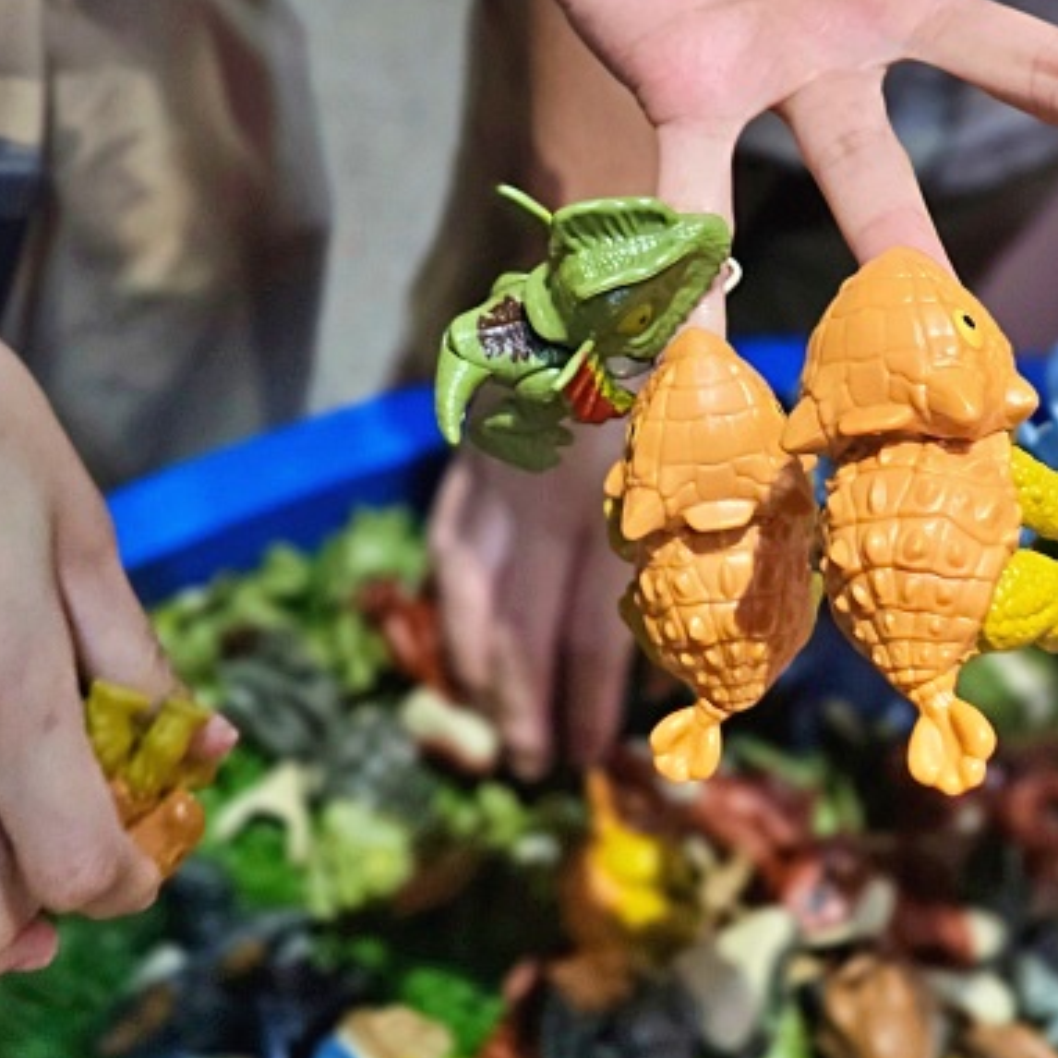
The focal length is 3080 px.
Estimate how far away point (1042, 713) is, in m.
0.973
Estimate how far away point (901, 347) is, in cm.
52.3
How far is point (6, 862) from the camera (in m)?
0.622
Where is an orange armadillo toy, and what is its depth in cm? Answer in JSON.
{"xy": [937, 499], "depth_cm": 51.6}
